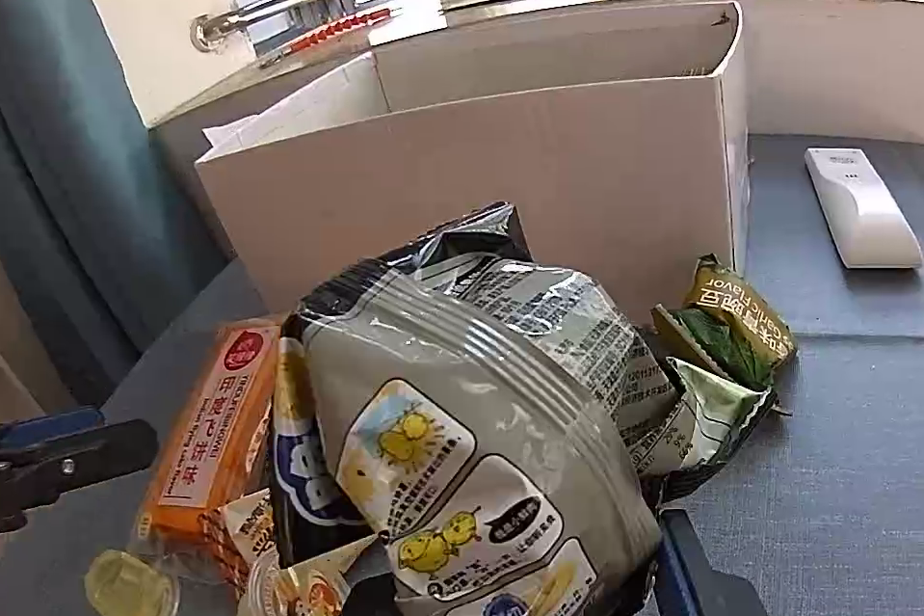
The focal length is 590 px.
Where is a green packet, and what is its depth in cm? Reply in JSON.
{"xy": [726, 329], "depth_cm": 21.4}
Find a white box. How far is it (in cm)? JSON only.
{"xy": [603, 120], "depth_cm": 21.1}
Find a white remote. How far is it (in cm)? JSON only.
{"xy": [871, 232], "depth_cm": 27.0}
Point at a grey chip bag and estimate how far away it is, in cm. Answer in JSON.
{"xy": [469, 441], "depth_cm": 8.5}
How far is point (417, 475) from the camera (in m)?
0.084
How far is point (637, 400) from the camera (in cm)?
10.9
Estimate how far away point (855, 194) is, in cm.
29.3
